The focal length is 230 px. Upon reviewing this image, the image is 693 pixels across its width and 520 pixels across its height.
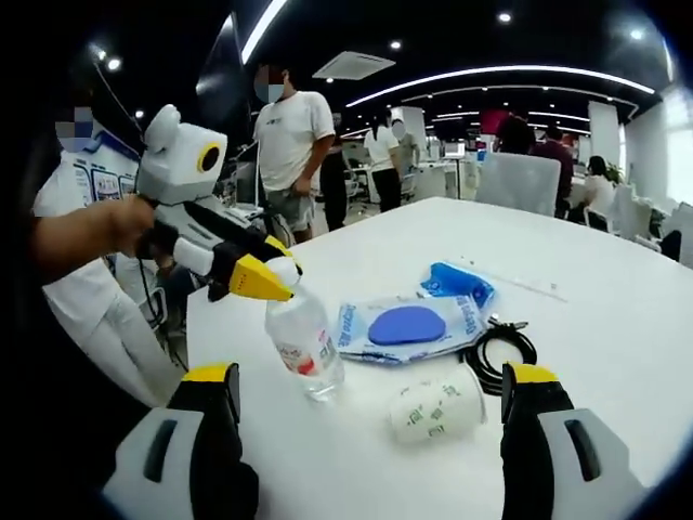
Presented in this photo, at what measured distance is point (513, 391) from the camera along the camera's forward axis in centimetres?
9.1

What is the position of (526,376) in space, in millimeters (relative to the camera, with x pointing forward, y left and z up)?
(98, -94, -65)

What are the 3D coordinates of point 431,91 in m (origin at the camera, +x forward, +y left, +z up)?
(4.327, -1.652, 4.304)

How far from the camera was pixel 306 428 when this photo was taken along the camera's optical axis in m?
0.216

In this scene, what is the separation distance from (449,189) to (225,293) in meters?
3.991

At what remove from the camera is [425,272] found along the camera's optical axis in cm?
50.2

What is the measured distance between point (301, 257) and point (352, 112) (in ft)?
19.829

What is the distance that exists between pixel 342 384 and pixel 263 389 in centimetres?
11.7

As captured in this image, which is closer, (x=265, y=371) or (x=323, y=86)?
(x=265, y=371)

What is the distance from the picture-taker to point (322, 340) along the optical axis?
0.211 metres

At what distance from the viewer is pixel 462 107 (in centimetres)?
451.0

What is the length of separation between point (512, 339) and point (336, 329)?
277 millimetres

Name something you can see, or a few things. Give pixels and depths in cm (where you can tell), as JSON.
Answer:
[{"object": "clear plastic bottle", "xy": [303, 345]}, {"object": "toppled paper cup", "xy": [436, 408], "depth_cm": 17.0}]

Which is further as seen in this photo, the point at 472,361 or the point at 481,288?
the point at 481,288

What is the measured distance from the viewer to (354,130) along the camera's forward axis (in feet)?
17.698

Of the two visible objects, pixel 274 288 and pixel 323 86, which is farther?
pixel 323 86

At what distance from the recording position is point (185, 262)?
5.21 inches

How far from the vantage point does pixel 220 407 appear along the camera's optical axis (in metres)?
0.060
